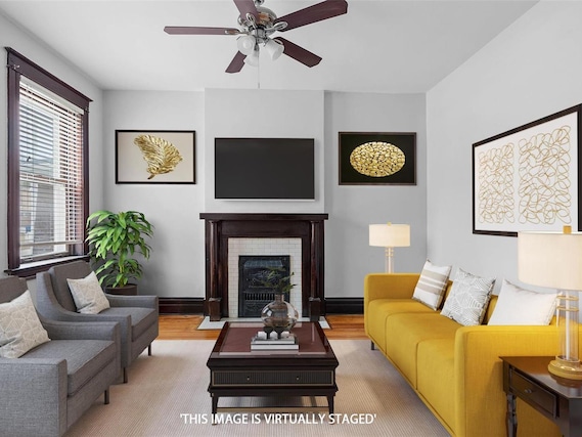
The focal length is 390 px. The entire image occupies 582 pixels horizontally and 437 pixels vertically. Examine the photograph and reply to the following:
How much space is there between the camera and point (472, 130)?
13.5 feet

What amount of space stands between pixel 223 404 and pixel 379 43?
11.0 feet

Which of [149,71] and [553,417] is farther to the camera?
[149,71]

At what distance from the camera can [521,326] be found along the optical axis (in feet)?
6.95

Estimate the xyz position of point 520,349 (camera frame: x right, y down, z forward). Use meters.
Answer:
(1.16, 0.67, 2.05)

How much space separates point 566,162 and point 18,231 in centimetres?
431

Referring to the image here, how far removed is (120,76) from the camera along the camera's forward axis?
15.1 feet

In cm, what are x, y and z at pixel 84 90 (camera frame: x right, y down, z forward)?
(-245, -152, 460)

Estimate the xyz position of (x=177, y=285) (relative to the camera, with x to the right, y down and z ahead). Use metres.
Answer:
(-1.51, 0.88, 5.19)

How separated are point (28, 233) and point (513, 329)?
394 cm

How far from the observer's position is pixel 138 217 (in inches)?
191

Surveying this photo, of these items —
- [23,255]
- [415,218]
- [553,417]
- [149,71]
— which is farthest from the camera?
[415,218]

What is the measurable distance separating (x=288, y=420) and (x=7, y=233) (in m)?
2.68

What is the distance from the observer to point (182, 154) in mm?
5166

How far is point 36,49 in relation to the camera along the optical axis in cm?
363

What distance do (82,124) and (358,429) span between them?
435cm

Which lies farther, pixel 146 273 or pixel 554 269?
pixel 146 273

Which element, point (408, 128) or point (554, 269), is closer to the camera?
point (554, 269)

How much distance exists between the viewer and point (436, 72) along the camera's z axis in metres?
4.55

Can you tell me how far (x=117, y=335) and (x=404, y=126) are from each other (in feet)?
14.1

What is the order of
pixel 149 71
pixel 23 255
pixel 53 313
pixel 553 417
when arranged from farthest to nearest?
pixel 149 71
pixel 23 255
pixel 53 313
pixel 553 417

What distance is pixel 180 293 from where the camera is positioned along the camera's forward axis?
17.1 ft

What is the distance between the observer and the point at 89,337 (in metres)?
2.71
